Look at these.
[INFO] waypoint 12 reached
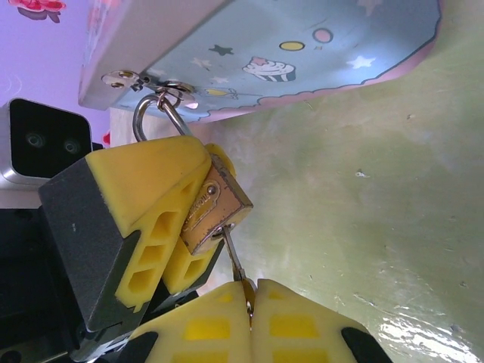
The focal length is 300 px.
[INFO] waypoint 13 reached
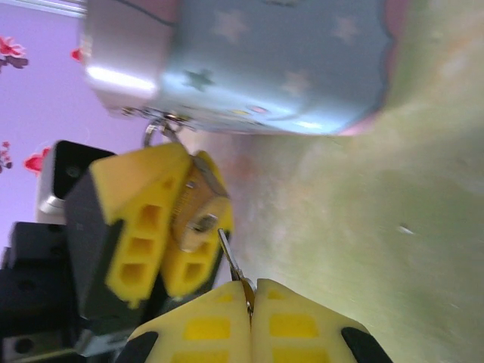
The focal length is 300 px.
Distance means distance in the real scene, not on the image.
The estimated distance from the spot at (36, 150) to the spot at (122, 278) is sixty-seven centimetres.
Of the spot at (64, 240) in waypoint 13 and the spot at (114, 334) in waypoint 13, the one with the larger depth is the spot at (64, 240) in waypoint 13.
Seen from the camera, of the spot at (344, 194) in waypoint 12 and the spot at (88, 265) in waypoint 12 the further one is the spot at (344, 194) in waypoint 12.
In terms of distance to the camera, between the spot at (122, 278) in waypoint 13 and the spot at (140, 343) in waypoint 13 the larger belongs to the spot at (122, 278) in waypoint 13.
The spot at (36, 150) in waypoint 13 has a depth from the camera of sixty-three centimetres.
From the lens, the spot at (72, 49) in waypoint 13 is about sixty-nine centimetres away.
